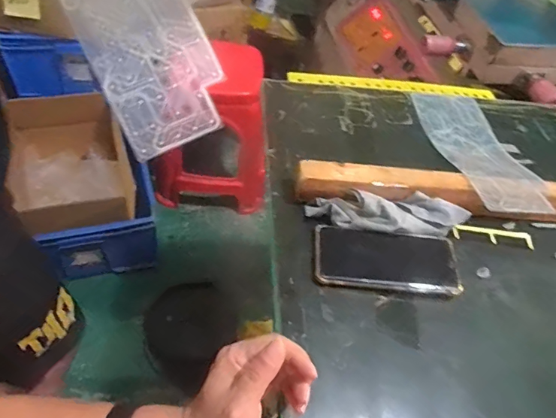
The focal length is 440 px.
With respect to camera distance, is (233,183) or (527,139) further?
(233,183)

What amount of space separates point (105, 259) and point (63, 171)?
1.585ft

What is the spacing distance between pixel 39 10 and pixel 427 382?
4.361 ft

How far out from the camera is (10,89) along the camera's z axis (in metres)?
1.481

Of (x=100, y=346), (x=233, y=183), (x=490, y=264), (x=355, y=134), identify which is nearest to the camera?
(x=490, y=264)

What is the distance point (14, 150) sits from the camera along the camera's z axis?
1442 millimetres

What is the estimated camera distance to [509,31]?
1.088 metres

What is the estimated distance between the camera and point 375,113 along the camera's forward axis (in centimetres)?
68.7

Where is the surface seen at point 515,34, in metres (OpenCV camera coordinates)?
(0.572, -0.421, 1.066)

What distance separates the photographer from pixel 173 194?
1477 mm

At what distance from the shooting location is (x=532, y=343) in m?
0.487

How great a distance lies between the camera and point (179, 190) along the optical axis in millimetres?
1472

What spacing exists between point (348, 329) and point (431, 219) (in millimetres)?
176

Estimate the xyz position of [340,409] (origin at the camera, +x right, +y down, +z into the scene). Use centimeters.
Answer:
(5.8, 18.5, 40.9)

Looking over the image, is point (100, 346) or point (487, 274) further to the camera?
point (100, 346)

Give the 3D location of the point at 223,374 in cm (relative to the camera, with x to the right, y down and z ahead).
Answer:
(-4.2, 12.7, 34.0)

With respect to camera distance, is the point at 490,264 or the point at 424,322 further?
the point at 490,264

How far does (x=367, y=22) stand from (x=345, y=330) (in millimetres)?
1045

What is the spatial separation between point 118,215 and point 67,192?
376 millimetres

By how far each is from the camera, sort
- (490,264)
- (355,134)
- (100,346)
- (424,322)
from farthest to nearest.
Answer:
1. (100,346)
2. (355,134)
3. (490,264)
4. (424,322)

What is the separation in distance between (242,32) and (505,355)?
4.256 feet

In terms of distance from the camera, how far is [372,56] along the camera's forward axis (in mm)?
1193

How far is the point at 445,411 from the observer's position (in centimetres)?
42.8
